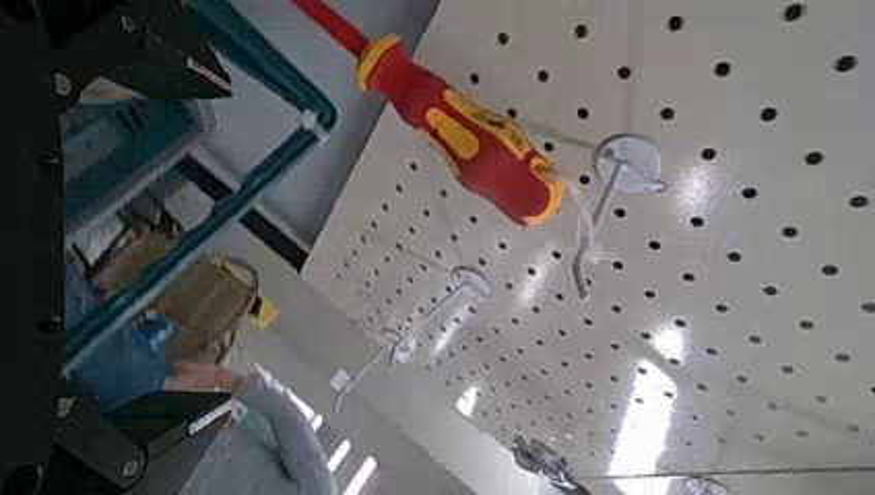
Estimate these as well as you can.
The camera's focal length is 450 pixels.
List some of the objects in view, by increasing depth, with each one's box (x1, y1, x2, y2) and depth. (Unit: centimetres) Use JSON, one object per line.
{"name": "metal pegboard hook", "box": [565, 136, 667, 301], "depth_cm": 23.9}
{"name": "white pegboard", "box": [305, 0, 875, 474], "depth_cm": 27.3}
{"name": "metal pegboard hook", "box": [390, 266, 491, 367], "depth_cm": 37.4}

